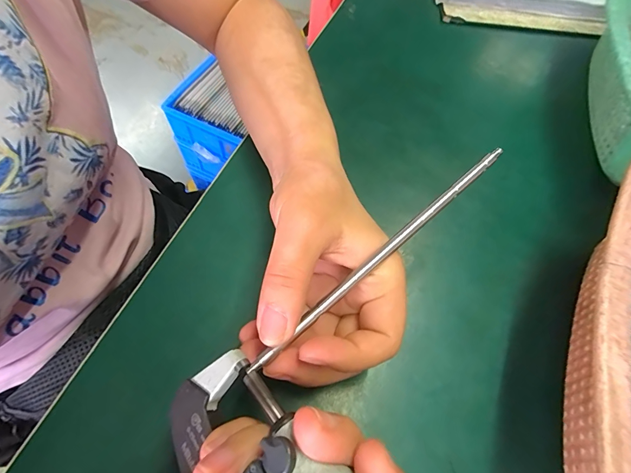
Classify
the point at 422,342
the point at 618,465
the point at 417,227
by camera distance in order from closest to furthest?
the point at 618,465 < the point at 417,227 < the point at 422,342

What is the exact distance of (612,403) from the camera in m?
0.134

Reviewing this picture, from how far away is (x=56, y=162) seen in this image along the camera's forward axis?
0.709 ft

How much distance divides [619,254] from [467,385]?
101 mm

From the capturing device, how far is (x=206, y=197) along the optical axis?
254 mm

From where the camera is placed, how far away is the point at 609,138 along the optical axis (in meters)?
0.265

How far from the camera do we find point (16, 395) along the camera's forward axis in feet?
0.972

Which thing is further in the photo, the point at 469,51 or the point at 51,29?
the point at 469,51

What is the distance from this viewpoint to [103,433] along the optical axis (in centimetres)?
19.0

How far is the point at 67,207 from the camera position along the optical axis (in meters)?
0.233

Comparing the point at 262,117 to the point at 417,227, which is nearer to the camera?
the point at 417,227

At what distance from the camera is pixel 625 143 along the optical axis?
0.819 feet

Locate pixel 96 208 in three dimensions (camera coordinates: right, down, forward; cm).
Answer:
(-17.3, -2.2, 28.8)

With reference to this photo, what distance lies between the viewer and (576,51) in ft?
1.179

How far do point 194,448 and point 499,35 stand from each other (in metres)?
0.430

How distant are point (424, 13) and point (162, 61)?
123.9 cm

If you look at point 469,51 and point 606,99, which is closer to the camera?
point 606,99

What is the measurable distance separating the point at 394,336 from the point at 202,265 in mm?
131

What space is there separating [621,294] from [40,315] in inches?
13.31

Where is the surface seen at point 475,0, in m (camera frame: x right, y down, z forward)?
(0.162, -0.238, 0.369)

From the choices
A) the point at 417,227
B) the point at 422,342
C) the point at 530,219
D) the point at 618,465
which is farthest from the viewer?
the point at 530,219

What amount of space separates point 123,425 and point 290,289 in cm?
12.6

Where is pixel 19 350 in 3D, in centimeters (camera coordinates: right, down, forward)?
(-22.3, 8.6, 27.6)
